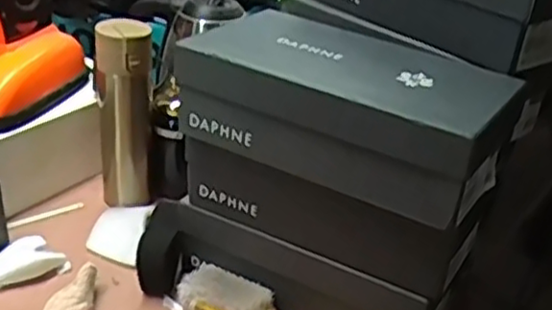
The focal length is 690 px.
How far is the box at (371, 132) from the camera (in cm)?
68.4
